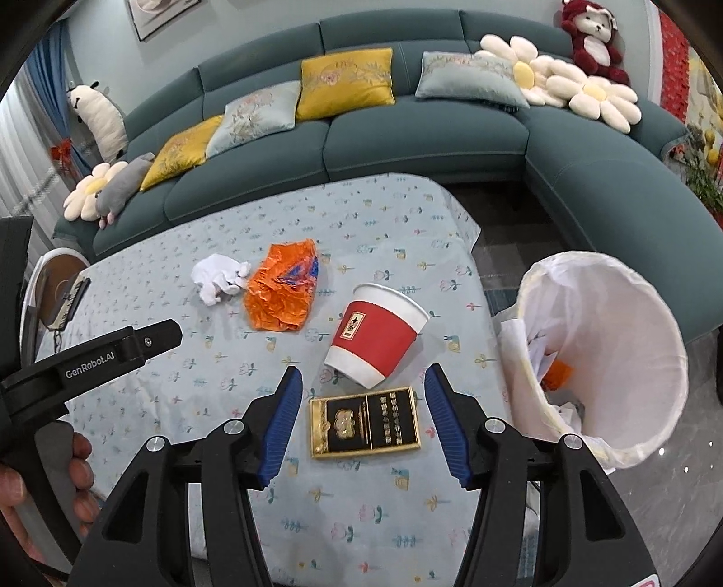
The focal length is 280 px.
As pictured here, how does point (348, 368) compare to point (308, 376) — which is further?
point (308, 376)

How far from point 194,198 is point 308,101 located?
59.6 cm

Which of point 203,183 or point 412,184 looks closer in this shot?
point 412,184

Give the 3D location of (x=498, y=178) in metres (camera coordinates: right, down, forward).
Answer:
(0.491, -0.456, 0.860)

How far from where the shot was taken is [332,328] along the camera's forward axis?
29.5 cm

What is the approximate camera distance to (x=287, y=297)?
306 mm

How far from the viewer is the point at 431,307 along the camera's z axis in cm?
28.9

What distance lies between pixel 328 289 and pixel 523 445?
0.936ft

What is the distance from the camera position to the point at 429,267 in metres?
0.321

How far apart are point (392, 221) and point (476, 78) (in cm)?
86.3

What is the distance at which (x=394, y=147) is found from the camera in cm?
76.2

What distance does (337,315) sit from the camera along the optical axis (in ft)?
1.000

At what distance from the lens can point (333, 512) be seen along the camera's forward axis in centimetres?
18.5

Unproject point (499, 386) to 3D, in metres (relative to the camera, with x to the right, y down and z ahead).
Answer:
(0.121, 0.074, 0.222)

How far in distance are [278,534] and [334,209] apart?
43.9cm

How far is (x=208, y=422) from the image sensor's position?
0.821ft

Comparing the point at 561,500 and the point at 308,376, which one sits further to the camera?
the point at 308,376
